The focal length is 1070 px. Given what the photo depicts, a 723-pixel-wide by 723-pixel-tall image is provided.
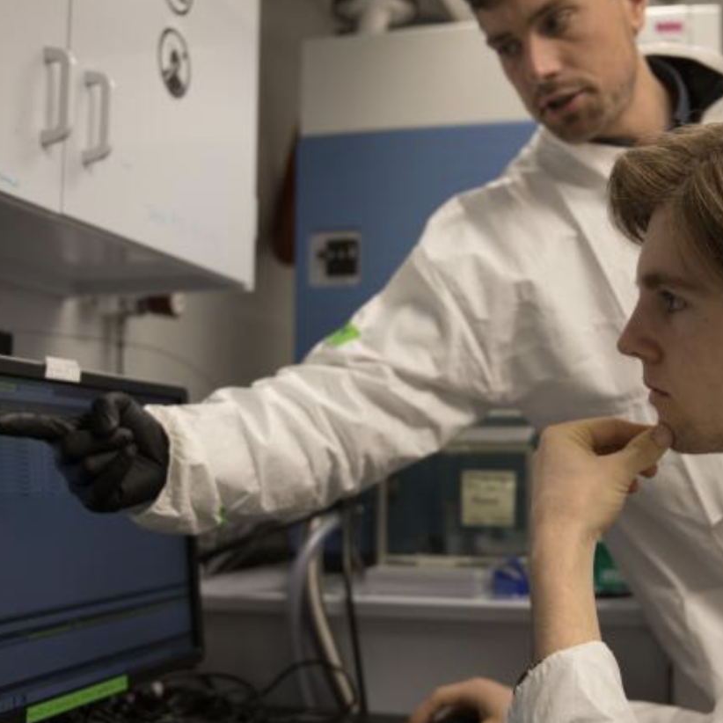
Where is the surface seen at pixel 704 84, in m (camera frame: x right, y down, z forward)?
(0.50, -0.41, 1.57)

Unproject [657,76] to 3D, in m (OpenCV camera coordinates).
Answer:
(0.44, -0.43, 1.60)

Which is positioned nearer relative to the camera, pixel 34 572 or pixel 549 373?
pixel 34 572

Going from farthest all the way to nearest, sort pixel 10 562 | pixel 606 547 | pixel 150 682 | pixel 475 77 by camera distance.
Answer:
pixel 475 77 > pixel 606 547 > pixel 150 682 > pixel 10 562

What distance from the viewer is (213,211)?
65.1 inches

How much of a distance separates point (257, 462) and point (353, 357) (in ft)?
0.83

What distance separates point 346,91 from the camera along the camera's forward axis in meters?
2.42

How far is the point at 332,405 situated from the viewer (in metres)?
1.34

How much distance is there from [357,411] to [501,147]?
3.63 feet

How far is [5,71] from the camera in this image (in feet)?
3.83

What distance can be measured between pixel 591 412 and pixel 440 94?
3.77 ft

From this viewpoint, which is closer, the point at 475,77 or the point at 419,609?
the point at 419,609

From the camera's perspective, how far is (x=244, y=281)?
1.76 m

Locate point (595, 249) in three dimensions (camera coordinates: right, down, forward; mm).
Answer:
(319, -153, 1458)

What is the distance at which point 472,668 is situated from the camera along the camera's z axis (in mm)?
1698

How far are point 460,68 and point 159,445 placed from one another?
152 centimetres

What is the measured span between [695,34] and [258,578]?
55.8 inches

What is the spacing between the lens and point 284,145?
3121mm

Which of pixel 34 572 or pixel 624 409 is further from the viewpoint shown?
pixel 624 409

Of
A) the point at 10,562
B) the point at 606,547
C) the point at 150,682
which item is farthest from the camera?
the point at 606,547

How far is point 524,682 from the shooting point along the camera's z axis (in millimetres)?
846

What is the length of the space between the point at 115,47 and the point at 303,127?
1.08 metres

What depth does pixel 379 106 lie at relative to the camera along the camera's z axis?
2.39 m
